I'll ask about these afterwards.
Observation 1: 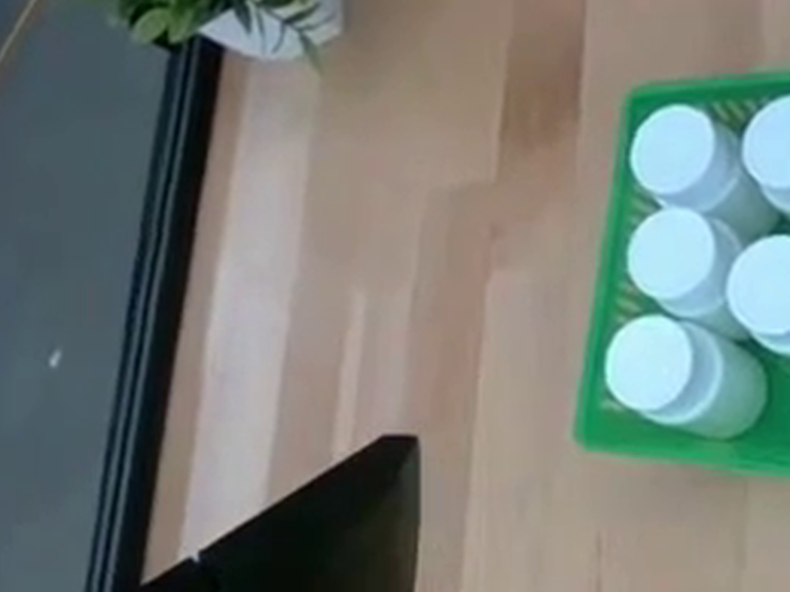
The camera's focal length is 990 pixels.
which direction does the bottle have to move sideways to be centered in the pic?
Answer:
left
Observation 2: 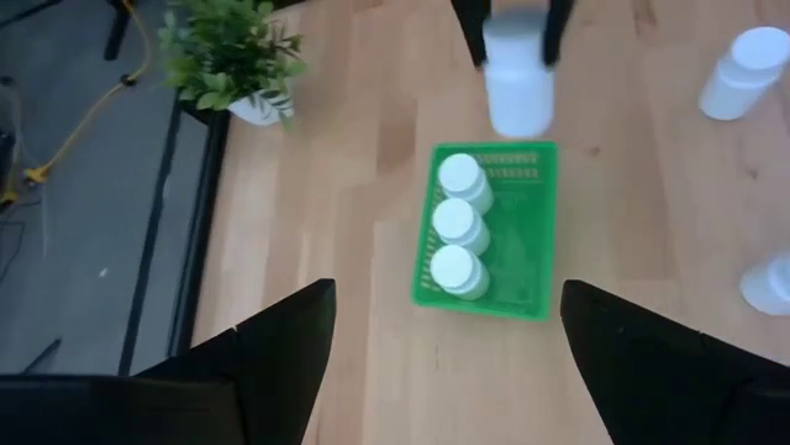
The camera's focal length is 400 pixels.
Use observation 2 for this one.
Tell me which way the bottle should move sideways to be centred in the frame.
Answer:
left
